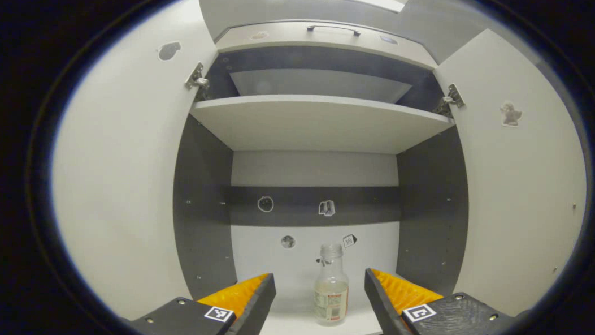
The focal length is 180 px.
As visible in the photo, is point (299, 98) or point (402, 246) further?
point (402, 246)

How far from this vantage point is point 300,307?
0.314 meters

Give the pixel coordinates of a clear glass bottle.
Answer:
[331,286]

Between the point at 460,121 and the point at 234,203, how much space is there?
23.89 inches

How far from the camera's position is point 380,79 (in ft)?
1.242

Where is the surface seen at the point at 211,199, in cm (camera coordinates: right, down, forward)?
(-20.0, 7.8, 37.6)

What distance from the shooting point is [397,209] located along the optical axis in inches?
19.14

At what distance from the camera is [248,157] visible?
53.4 centimetres

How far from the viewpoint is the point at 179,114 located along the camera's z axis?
0.219 m

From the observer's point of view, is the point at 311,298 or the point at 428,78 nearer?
the point at 428,78

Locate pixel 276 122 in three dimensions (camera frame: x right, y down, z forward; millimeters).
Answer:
(-44, -103, 355)

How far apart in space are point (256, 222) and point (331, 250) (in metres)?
0.282

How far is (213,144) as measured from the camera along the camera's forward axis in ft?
1.301

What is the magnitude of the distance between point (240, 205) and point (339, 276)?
35.4cm

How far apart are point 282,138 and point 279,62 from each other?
8.51 inches

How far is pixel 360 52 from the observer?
29.9 cm

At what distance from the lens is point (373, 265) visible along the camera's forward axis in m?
0.445

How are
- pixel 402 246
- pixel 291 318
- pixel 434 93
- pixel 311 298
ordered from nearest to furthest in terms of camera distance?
pixel 291 318 → pixel 434 93 → pixel 311 298 → pixel 402 246
